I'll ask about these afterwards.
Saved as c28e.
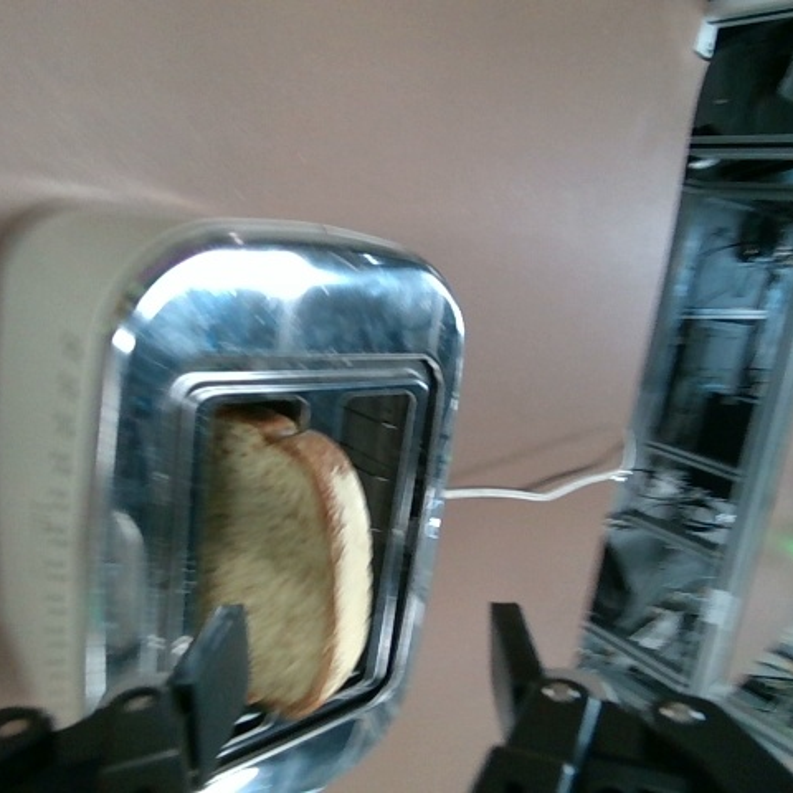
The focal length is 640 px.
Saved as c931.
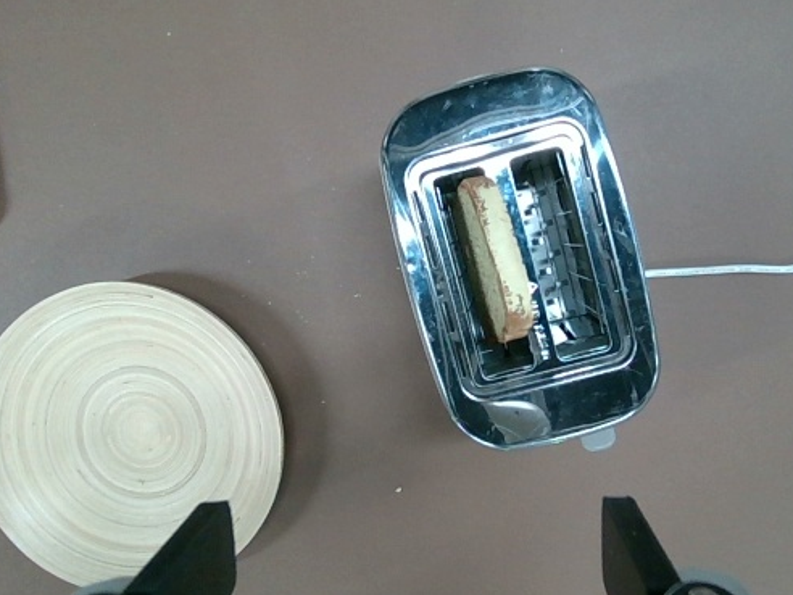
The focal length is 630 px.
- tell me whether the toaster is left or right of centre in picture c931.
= right
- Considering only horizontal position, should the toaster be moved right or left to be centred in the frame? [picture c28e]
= right
